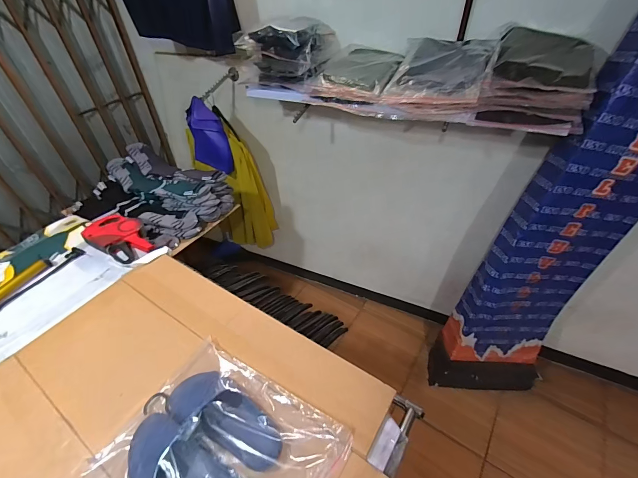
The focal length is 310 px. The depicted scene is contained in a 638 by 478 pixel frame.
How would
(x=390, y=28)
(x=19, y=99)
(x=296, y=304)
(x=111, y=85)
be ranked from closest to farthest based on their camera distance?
(x=296, y=304), (x=390, y=28), (x=19, y=99), (x=111, y=85)

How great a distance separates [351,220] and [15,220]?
1780 mm

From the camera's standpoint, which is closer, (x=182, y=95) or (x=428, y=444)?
(x=428, y=444)

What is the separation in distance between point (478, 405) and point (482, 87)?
1.360 metres

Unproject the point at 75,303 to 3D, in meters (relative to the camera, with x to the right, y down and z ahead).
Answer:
(-0.631, 0.169, 0.812)

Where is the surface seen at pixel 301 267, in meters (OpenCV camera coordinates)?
(-0.109, 0.178, 1.982)

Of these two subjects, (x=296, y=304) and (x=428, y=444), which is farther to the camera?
(x=428, y=444)

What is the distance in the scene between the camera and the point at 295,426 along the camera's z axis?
528 mm

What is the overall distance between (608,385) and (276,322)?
1.586 m

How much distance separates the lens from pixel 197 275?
2.727 feet

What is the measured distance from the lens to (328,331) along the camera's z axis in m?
0.997

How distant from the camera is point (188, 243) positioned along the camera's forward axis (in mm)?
1121

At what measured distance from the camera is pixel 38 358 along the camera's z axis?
0.682m

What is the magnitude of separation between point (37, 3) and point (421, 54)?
69.07 inches

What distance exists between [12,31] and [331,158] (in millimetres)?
1570

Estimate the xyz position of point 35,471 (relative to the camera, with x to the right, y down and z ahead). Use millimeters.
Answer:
(-471, 388, 520)

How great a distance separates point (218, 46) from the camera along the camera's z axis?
1.218m

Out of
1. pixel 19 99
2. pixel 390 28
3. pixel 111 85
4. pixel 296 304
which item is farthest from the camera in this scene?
pixel 111 85

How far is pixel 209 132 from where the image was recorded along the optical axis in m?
1.419

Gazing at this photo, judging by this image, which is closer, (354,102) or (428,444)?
(354,102)

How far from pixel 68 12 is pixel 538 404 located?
115.28 inches

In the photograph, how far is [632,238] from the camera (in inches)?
65.87

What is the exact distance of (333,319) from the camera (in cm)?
104.5
